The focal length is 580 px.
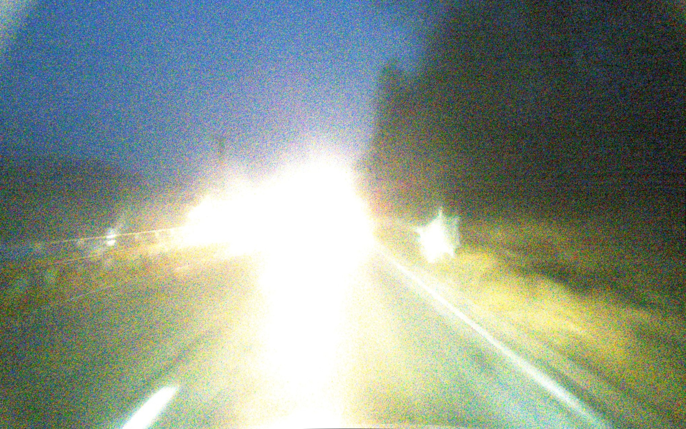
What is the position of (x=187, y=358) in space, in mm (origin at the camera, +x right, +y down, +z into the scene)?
(-1695, 1482, 6077)

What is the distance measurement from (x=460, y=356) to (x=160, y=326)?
4.04 metres

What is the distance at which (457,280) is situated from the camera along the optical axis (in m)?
10.9

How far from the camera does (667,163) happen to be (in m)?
14.5

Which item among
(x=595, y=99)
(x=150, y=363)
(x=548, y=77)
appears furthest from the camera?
(x=548, y=77)

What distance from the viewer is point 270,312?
876 cm

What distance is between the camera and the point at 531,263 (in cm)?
1396

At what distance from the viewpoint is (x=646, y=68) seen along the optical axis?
19.9 metres

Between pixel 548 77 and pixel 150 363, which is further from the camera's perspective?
pixel 548 77

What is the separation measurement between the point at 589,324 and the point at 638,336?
552mm

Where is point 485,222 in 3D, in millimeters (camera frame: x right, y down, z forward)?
(6221, 507, 26326)

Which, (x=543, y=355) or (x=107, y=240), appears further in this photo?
(x=107, y=240)

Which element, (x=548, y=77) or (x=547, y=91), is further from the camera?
(x=548, y=77)

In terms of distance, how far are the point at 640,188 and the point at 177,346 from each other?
1188 cm

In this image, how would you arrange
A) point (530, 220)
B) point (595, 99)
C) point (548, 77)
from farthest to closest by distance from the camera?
1. point (548, 77)
2. point (530, 220)
3. point (595, 99)

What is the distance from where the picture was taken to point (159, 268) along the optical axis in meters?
17.2

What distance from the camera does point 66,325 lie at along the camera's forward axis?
310 inches

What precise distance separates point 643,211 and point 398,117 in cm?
1778

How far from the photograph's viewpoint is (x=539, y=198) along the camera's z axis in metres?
20.8

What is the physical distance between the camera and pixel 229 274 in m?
14.3

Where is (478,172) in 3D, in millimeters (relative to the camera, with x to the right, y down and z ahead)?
(6389, -1790, 28282)

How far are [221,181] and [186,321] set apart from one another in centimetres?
3527

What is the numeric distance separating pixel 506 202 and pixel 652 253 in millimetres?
13758
